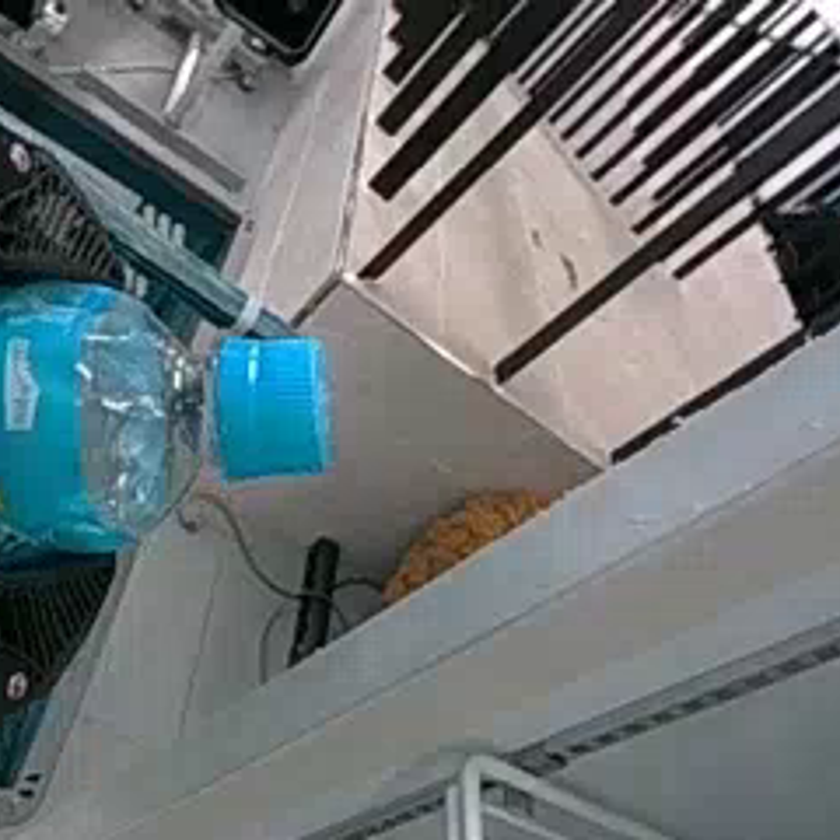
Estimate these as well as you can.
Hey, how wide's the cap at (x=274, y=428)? 2.5cm
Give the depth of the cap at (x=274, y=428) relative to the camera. 17.3cm
